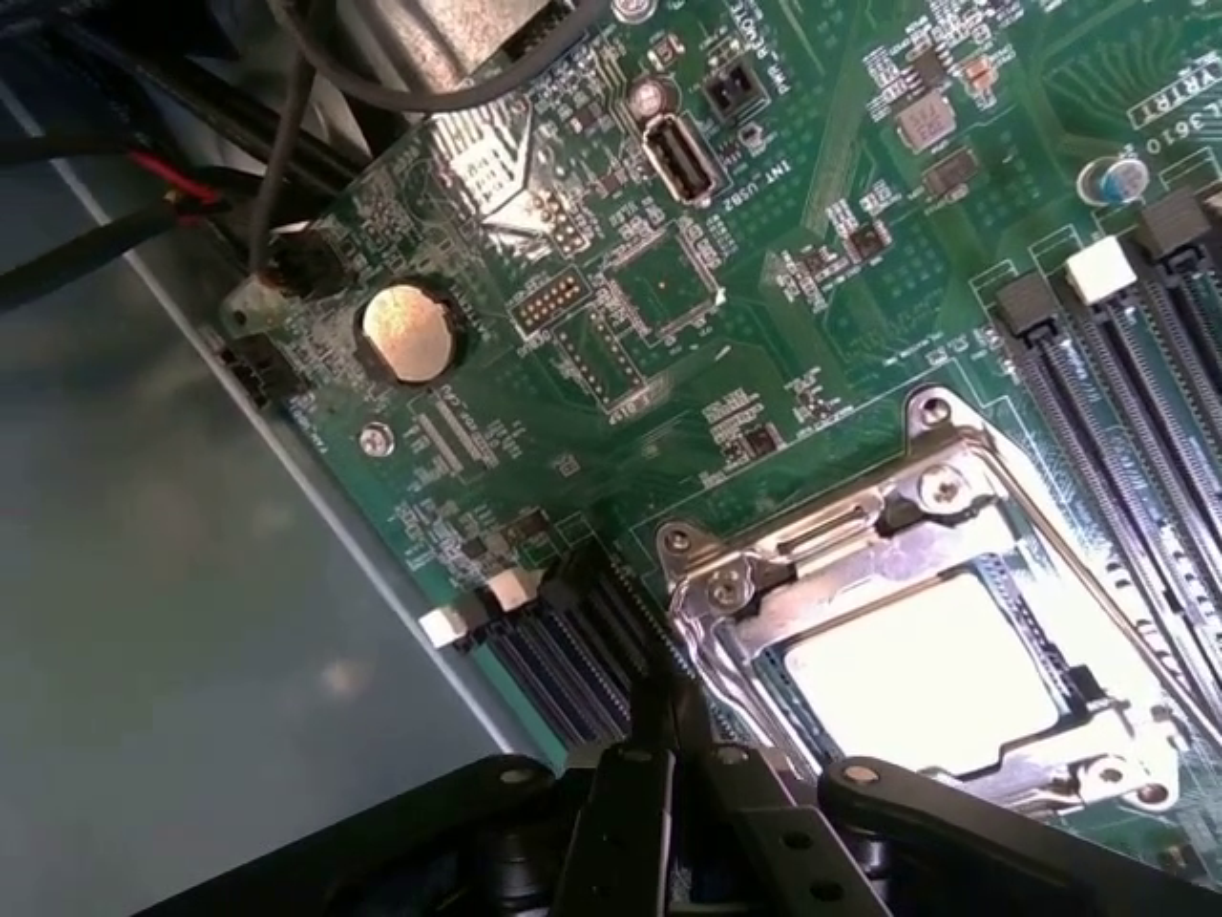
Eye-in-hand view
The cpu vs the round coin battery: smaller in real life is the round coin battery.
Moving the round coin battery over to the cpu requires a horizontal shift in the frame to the right.
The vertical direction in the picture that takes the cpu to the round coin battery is up.
